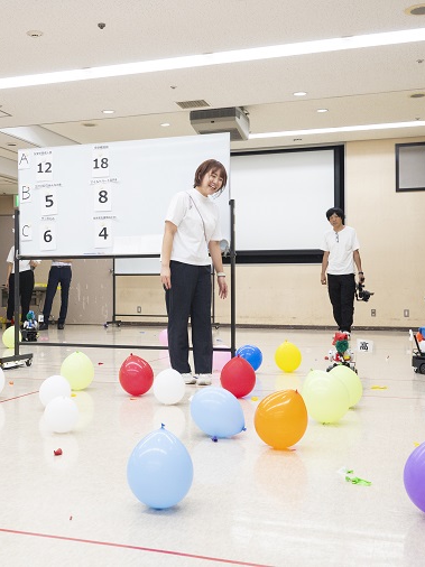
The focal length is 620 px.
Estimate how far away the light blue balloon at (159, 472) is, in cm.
169.4
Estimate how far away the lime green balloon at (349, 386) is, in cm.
318.4
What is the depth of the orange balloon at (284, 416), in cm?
234.6
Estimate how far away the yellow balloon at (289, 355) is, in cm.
474.2
